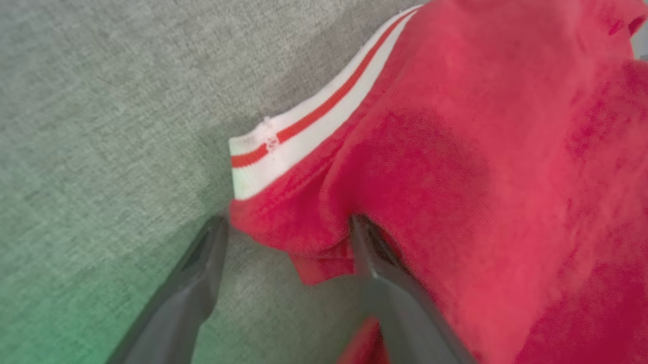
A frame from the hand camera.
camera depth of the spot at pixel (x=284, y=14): 9.2 cm
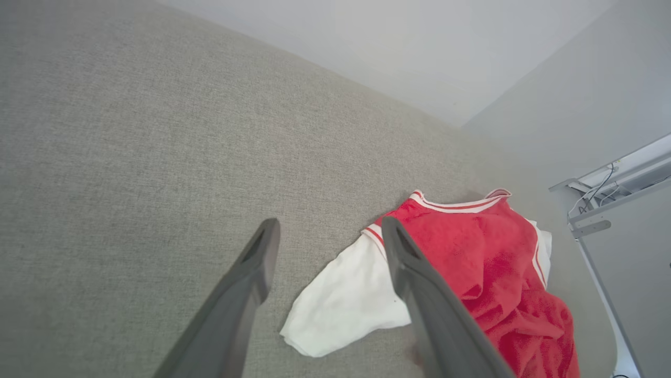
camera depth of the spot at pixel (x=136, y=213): 17.9 cm
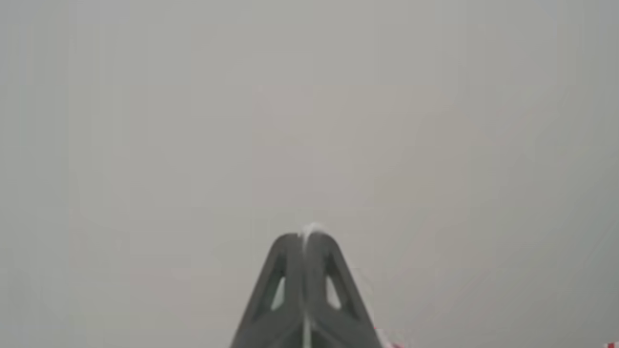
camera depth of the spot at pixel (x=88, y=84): 33.4 cm
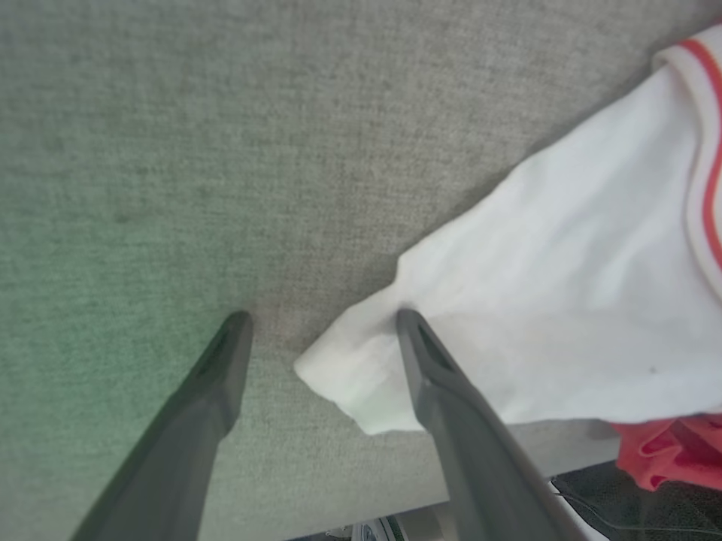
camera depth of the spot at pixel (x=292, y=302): 9.1 cm
